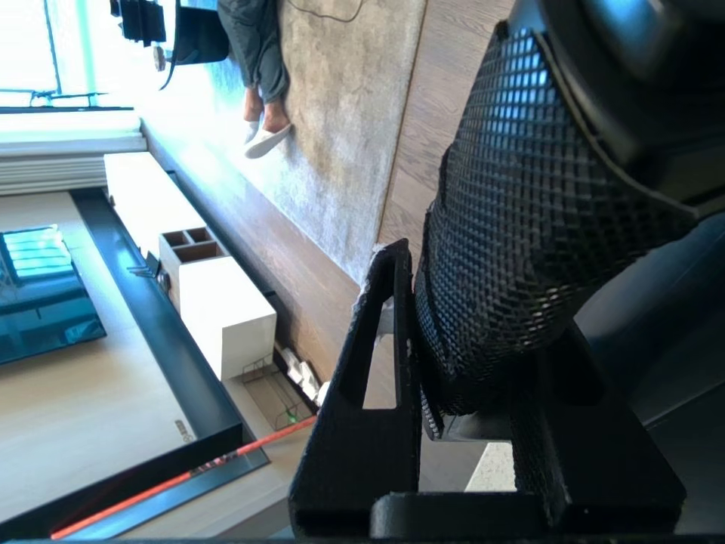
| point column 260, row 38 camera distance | 231 cm. |
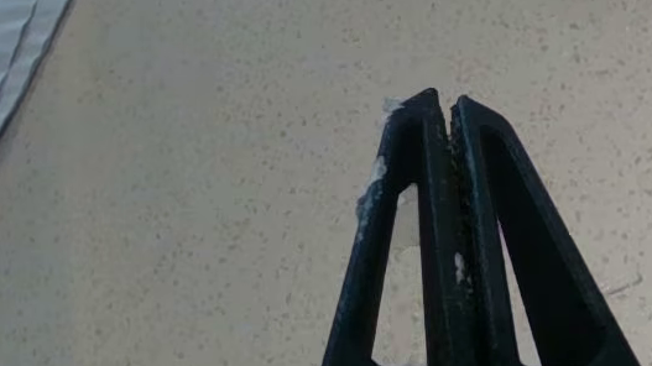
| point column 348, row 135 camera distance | 42 cm. |
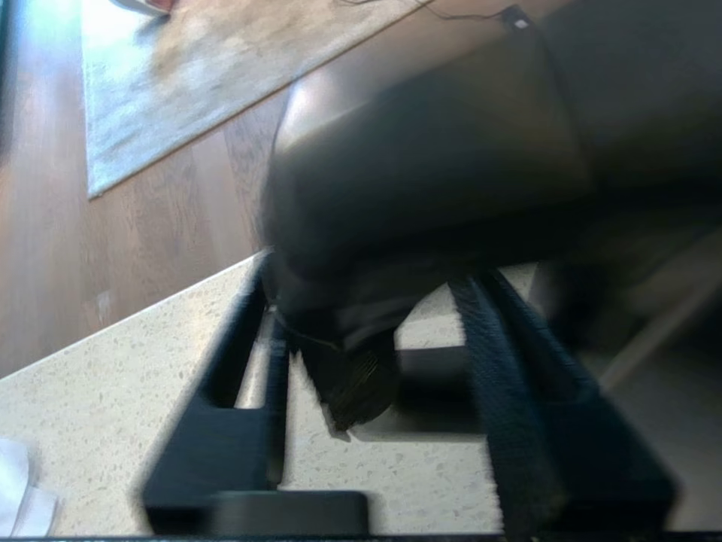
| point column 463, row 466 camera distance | 23 cm. |
